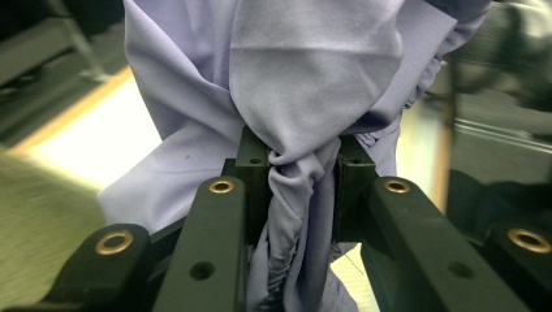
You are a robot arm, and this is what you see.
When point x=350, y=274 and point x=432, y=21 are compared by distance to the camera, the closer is point x=432, y=21.
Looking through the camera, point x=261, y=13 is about three inches away.
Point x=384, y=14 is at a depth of three inches.
